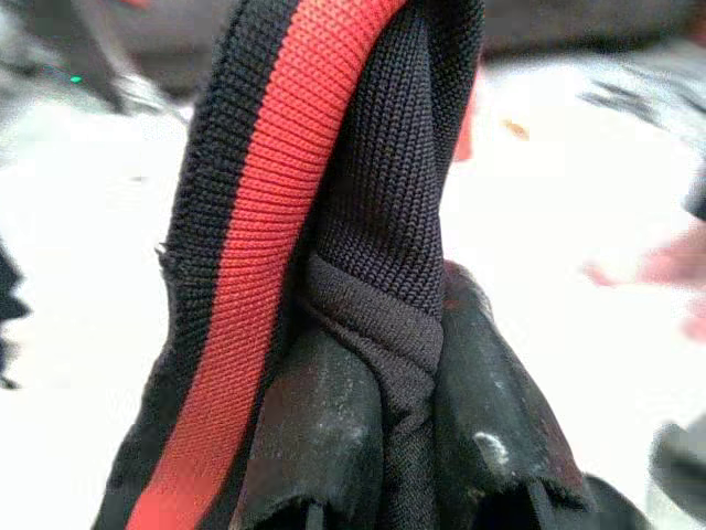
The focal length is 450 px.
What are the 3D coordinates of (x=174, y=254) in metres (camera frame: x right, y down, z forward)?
(-0.025, -0.001, 0.062)

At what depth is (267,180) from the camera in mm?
61

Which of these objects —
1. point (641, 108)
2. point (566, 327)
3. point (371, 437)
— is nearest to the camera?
point (371, 437)

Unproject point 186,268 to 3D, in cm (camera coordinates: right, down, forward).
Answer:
(-2.4, 0.1, 6.2)

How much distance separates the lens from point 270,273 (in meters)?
0.068

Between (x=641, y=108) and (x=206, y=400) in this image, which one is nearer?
(x=206, y=400)

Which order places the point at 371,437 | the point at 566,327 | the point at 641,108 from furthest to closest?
the point at 641,108
the point at 566,327
the point at 371,437

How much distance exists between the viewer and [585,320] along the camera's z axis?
2.729 feet

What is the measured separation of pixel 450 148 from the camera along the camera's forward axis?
0.075 meters

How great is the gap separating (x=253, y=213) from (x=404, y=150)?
0.076 feet

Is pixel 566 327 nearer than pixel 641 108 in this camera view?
Yes

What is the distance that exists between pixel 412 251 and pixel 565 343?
84.6cm

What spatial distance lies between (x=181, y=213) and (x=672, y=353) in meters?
0.934

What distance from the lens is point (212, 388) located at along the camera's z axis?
0.236ft

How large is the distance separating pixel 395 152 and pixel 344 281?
0.020 m

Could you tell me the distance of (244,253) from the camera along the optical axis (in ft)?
0.209

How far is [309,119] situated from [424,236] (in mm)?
23

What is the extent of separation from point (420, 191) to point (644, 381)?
0.873 m

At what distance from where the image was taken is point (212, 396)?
7.3 cm

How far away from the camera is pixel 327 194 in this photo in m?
0.069

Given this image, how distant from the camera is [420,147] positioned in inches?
2.54

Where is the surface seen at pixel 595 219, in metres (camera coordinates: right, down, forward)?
(0.507, -0.094, 0.944)

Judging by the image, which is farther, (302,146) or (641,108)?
(641,108)
